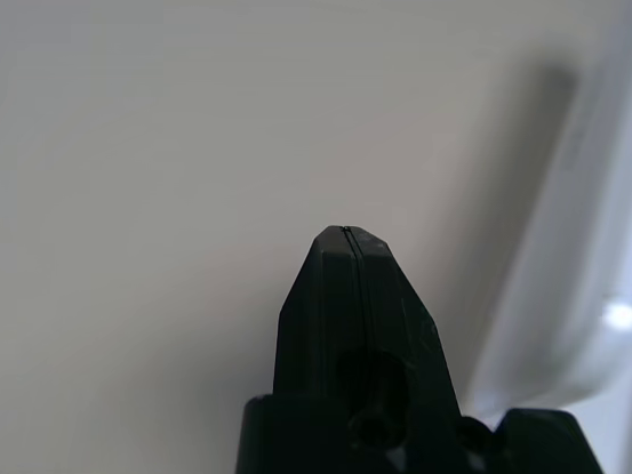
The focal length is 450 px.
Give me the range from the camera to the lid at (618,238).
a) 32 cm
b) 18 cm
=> b
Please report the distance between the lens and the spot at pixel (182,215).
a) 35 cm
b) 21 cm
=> b
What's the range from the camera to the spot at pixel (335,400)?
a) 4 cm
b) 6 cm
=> b
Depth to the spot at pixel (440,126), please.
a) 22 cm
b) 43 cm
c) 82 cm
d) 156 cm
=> a
